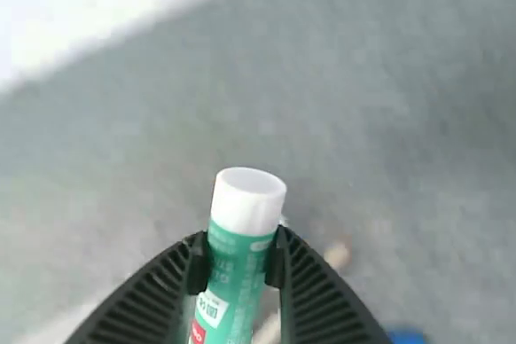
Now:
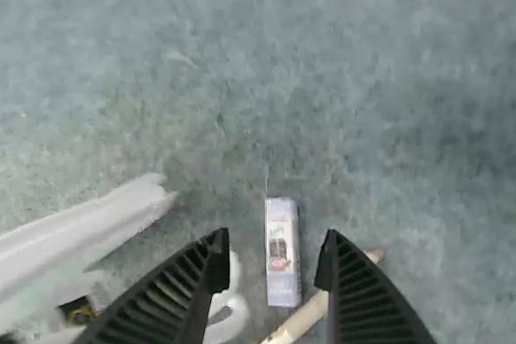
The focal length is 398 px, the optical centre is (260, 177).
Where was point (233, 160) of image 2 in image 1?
hidden
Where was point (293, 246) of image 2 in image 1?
hidden
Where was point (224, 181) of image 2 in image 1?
hidden
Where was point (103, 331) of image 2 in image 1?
on the gripper
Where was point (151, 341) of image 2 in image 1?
on the gripper
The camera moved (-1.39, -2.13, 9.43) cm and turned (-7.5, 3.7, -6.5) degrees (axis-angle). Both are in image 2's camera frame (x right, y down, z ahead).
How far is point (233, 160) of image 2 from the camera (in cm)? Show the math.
Same point in image 1: hidden, so can't triangulate
Estimated depth ≈ 26.8 cm
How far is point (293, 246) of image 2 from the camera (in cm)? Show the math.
Same point in image 1: hidden, so can't triangulate
Estimated depth ≈ 22.6 cm
